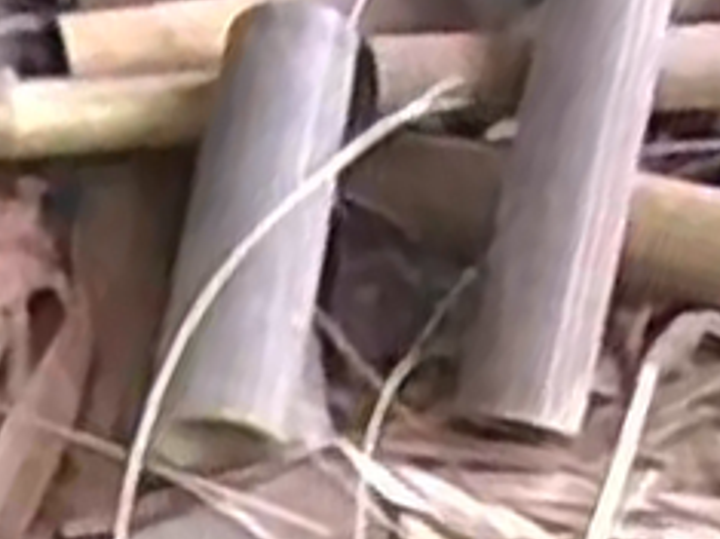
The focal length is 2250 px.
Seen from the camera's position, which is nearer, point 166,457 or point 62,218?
point 166,457

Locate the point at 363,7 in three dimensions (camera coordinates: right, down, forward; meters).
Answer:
(0.002, -0.177, 1.519)

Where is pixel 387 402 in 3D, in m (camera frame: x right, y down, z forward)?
(0.017, 0.080, 1.364)

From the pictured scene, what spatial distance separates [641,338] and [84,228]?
1.174ft

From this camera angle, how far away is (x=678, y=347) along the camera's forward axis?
4.637 ft

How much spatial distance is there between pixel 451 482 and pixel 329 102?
0.783 feet

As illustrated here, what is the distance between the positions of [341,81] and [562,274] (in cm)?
19.2

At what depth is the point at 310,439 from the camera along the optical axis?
1.297 metres

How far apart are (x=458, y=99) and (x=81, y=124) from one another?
0.234 metres

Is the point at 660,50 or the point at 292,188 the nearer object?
the point at 292,188

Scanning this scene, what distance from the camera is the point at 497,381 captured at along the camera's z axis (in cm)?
142.1

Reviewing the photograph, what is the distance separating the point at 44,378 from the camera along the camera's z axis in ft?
4.367

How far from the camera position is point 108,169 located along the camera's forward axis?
142.2 centimetres

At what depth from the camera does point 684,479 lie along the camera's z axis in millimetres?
1363

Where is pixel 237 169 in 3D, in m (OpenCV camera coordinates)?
(-0.075, -0.061, 1.397)

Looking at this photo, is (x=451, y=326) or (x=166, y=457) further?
(x=451, y=326)

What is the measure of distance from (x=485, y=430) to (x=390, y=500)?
9.2 cm

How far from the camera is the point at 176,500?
1.271 m

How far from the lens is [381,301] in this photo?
1479mm

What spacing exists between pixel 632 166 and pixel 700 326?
0.396ft

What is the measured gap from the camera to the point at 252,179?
138.7 centimetres
